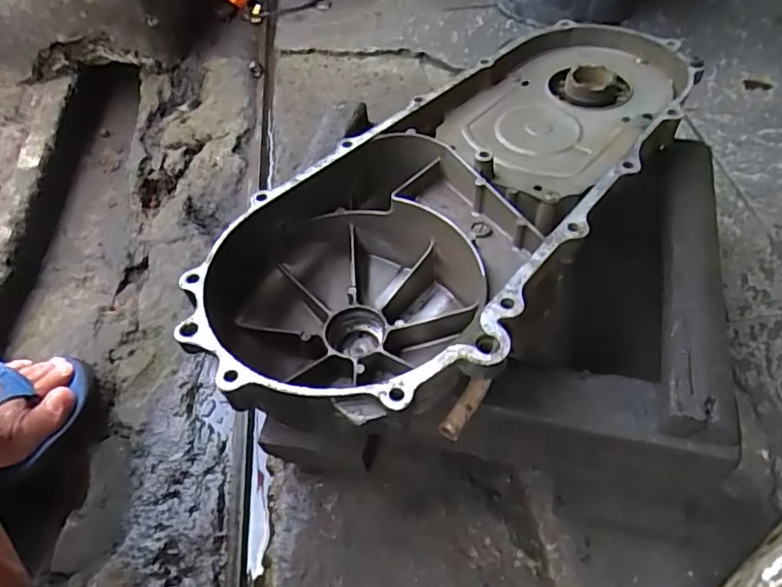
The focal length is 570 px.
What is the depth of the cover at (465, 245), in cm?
38.4
